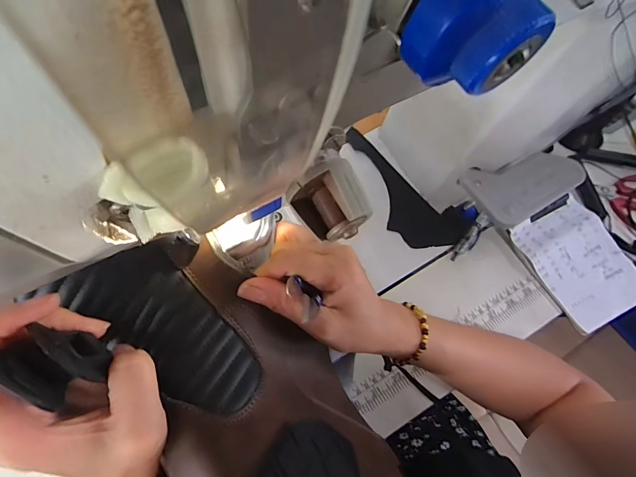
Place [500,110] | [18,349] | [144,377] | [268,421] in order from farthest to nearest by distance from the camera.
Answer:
[500,110], [268,421], [144,377], [18,349]

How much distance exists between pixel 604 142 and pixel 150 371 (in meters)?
0.64

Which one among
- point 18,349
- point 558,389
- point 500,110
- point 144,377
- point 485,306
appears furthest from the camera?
point 485,306

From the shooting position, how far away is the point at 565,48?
0.25 metres

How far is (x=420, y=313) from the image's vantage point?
0.30 meters

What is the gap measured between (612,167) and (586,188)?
2.15 inches

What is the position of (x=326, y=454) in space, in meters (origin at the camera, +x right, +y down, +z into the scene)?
(0.005, 0.123, 0.212)

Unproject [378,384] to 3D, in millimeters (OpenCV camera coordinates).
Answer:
(61, 148, 383)

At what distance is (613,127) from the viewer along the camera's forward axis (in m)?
0.56

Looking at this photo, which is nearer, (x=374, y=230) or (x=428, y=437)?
(x=374, y=230)

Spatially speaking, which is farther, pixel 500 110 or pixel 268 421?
pixel 500 110

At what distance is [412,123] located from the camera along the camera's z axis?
0.41 meters

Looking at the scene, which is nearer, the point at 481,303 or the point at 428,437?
the point at 481,303

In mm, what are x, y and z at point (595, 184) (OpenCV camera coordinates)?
(354, -70, 494)

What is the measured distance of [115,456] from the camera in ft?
0.54

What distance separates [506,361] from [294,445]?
0.22 m

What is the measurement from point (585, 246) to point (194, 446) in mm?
465

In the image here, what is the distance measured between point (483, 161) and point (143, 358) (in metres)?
0.34

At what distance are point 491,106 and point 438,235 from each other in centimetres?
17.6

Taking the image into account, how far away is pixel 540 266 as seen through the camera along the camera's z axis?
433 millimetres

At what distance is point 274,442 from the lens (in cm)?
19.6

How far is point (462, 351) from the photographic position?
1.016 ft

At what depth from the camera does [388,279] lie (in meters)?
0.43
